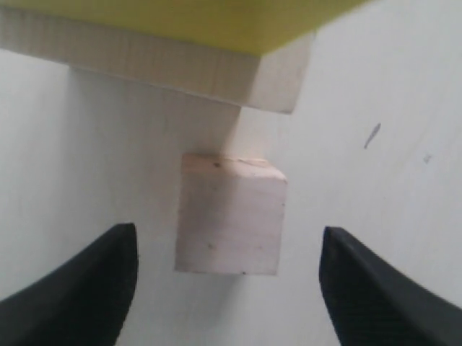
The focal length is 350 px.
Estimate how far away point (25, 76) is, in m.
0.150
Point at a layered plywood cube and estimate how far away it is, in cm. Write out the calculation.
Location: (233, 197)
Opposite edges: (179, 212), (282, 219)
Size in the image = √((282 − 179)² + (219 − 212)²) = 103 px
Physical size ≈ 3.8 cm
Depth = focal length × physical size / size in the image = 350 × 3.8 / 103 = 12.9 cm
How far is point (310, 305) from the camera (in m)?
0.185
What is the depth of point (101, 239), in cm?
10.2
